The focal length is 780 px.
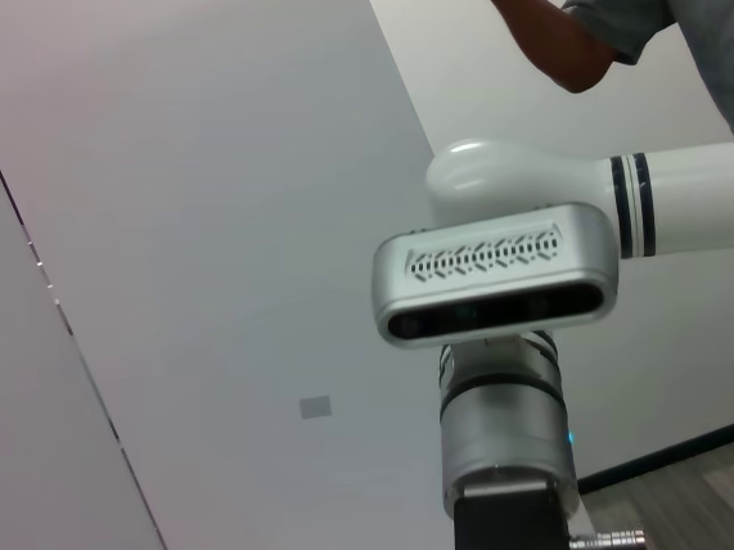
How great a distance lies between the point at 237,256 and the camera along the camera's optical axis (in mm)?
760

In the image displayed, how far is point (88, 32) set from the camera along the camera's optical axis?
74.3 cm

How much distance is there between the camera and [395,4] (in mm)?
2307

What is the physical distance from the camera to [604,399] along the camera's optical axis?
8.968 ft

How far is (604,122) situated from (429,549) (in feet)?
5.97

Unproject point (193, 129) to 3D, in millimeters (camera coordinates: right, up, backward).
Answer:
(-166, 140, -749)

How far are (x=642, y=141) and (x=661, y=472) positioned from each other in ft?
4.02

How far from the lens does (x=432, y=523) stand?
784mm

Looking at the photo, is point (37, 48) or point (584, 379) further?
point (584, 379)

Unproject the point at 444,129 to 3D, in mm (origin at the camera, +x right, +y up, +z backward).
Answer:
(227, 430, -2310)

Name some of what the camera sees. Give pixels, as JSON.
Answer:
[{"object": "person", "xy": [723, 23]}]

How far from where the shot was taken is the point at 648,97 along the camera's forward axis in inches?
91.94

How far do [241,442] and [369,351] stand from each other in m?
0.16

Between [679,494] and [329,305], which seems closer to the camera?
[329,305]

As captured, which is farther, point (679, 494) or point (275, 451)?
point (679, 494)

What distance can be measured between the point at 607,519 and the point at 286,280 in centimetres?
226.8

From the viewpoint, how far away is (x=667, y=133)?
234.3 cm

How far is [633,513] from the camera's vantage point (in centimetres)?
265.2
